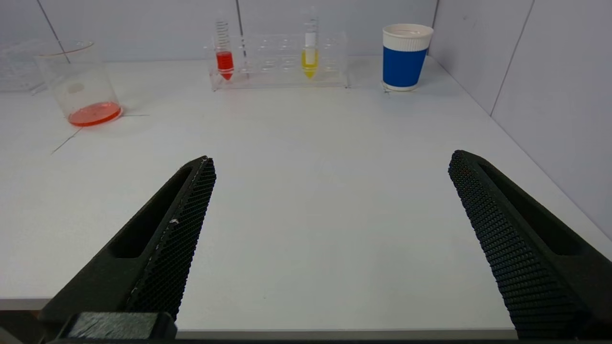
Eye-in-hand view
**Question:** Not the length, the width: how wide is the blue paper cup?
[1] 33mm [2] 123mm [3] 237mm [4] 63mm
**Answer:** 4

